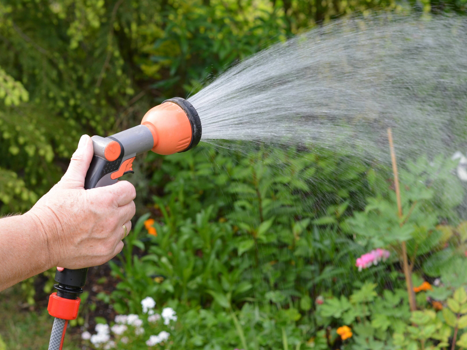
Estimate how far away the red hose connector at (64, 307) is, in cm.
121.1
